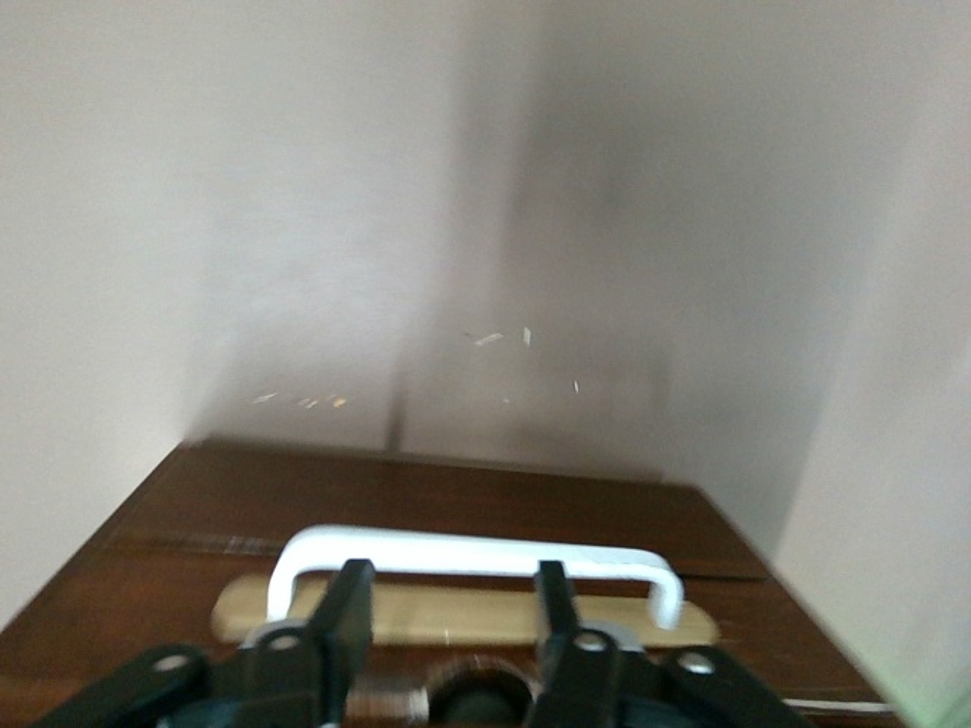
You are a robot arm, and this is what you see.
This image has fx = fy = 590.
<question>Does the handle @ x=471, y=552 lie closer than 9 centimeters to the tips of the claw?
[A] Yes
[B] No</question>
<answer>[A]</answer>
